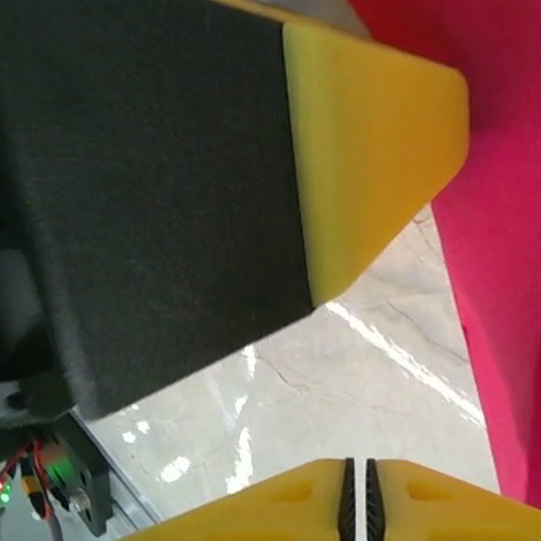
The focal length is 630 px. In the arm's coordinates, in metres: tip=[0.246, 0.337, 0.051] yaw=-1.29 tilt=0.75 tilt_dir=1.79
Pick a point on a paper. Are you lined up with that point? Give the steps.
Paper: pixel (519, 105)
Where the gripper would land if it went straight down: (507, 369)
Offset right in the image ≈ -0.001 m
Offset up in the image ≈ 0.049 m
Image right, in the arm's axes = (cos(yaw), sin(yaw)) = (cos(-1.29), sin(-1.29)) = (0.277, -0.961)
Image up, in the arm's axes = (-sin(yaw), cos(yaw)) = (0.961, 0.277)
Move = offset right * image right + offset up * image up = -0.001 * (0.277, -0.961) + 0.049 * (0.961, 0.277) = (0.047, 0.015) m
Target = tip + move = (0.246, 0.337) + (0.047, 0.015) = (0.293, 0.352) m
Length of the move = sqrt(0.047^2 + 0.015^2) = 0.049 m
Lined up (within 0.02 m)? 0.049 >= 0.02, so no
